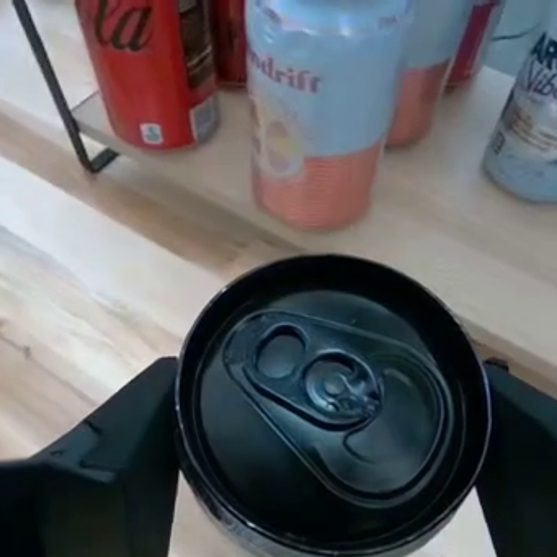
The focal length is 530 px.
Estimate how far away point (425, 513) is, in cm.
8.4
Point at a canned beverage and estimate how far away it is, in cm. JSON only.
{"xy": [327, 46], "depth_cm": 18.7}
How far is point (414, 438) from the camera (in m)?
0.090
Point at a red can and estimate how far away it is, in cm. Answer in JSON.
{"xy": [226, 41], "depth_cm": 30.2}
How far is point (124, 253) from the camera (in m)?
0.329
